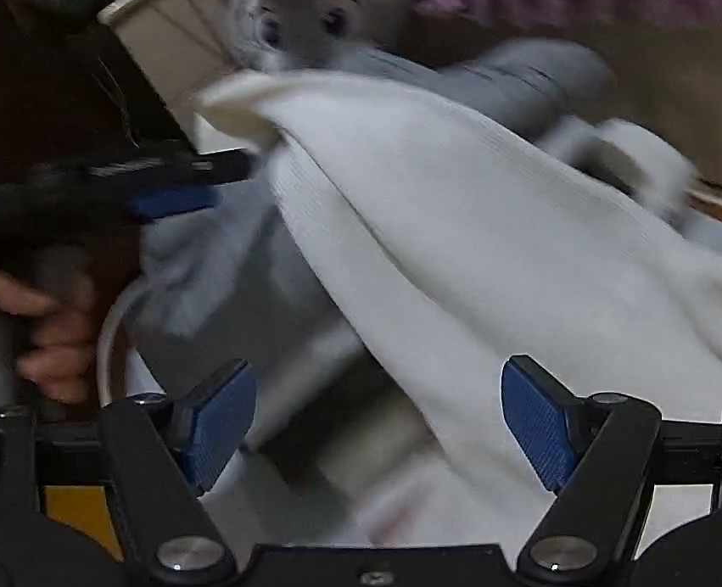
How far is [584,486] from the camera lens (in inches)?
2.77

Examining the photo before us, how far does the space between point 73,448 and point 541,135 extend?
1.258 feet

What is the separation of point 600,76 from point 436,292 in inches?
7.83

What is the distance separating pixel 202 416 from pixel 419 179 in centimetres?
27.2

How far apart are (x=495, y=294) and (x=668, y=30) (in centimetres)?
25.4

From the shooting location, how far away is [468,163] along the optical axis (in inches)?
13.90

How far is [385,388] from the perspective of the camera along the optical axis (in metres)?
0.415

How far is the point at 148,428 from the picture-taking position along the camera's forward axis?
86mm

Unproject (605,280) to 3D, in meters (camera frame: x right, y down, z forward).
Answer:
(0.142, -0.005, 0.347)

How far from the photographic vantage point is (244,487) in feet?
1.648

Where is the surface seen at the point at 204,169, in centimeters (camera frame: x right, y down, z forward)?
(-9.3, -7.2, 35.8)

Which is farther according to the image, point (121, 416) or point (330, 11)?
point (330, 11)

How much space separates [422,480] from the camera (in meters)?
0.421

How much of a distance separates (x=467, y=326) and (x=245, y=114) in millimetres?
233

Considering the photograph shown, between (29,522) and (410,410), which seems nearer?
(29,522)

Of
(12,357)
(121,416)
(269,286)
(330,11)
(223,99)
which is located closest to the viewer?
(121,416)

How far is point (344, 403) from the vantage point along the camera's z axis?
408 mm

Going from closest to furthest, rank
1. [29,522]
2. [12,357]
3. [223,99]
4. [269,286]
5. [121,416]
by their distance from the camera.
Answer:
1. [29,522]
2. [121,416]
3. [12,357]
4. [269,286]
5. [223,99]

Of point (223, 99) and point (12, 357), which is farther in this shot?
point (223, 99)

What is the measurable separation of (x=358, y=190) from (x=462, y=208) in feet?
0.197

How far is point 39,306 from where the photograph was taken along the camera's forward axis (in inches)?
12.44

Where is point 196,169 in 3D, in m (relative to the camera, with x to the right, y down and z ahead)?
(-0.098, -0.072, 0.357)

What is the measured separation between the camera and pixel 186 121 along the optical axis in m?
0.880
